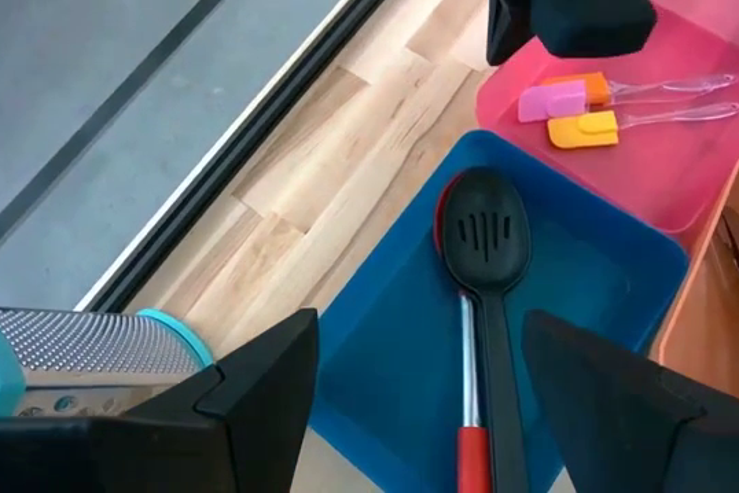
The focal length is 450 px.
1. Turn this picture through a half turn: is the orange tray @ <709, 348> then on the left or right of it?
left
2. As the wrist camera sees it, which direction, left or right, takes the gripper away from contact with the black slotted spoon @ <485, 231>?
left
3. For a grab at the centre of this view, which way would the grab be too far relative to the orange tray @ <709, 348>, right or left?
left
